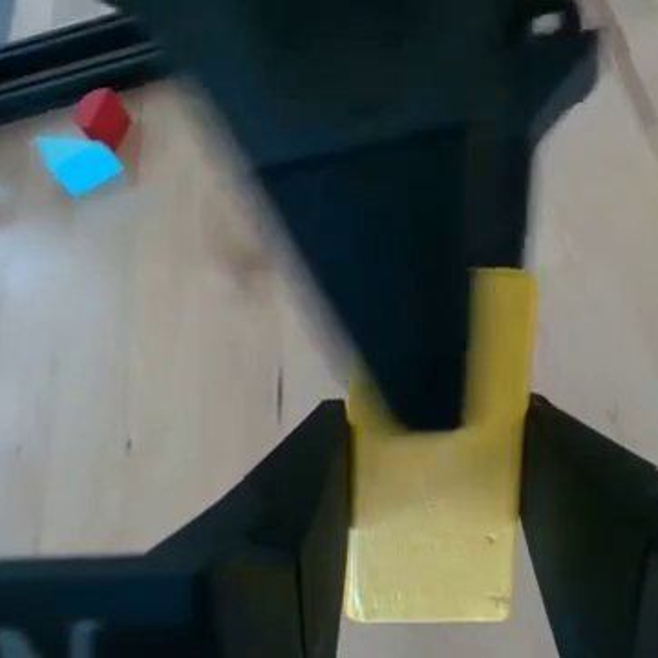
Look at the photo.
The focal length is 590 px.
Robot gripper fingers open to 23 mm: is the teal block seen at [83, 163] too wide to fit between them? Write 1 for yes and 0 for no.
1
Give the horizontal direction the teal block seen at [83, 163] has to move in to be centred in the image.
right
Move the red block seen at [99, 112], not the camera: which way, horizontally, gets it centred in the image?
right
